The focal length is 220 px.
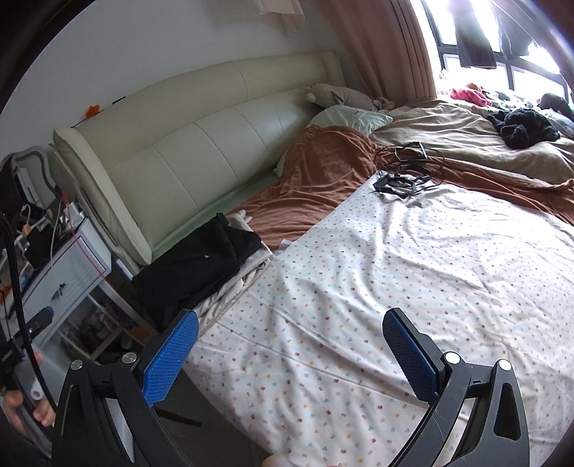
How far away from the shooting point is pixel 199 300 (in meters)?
0.406

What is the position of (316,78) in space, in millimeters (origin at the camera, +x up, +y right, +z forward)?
(1142, 174, 1156)

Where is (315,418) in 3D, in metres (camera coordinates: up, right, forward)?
(-0.237, 0.035, 0.242)

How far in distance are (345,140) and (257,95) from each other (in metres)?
0.522

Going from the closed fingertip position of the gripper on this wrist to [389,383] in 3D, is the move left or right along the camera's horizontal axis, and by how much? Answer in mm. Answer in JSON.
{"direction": "right", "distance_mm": 138}

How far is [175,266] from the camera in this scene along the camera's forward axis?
47.5 cm

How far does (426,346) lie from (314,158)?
34.85 inches

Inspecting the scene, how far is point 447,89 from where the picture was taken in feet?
3.090

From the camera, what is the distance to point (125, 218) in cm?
59.7

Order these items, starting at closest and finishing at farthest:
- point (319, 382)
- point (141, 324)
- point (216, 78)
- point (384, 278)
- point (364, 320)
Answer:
point (319, 382) → point (364, 320) → point (384, 278) → point (141, 324) → point (216, 78)

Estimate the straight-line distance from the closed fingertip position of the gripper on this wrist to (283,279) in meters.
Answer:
0.346

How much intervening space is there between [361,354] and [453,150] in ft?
2.807

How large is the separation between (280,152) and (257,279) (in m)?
0.776

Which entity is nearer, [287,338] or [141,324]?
[287,338]

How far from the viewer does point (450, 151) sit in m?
0.654

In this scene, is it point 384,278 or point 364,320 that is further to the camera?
point 384,278

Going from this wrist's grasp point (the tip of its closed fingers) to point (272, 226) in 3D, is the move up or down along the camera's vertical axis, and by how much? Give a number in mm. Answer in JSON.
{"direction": "up", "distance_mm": 105}

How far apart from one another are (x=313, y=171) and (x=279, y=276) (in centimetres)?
51.7

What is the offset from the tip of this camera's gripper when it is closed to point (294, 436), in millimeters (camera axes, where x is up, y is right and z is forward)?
(-223, 5, 96)

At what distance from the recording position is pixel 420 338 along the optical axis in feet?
0.250

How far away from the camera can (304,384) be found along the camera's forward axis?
28.9 centimetres

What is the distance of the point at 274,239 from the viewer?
24.05 inches

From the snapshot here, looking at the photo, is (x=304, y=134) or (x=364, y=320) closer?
(x=364, y=320)

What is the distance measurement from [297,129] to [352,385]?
1163 mm

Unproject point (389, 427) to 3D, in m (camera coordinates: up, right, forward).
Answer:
(-0.232, 0.129, 0.196)

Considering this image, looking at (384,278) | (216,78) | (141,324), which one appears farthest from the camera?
(216,78)

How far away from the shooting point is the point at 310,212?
2.209 ft
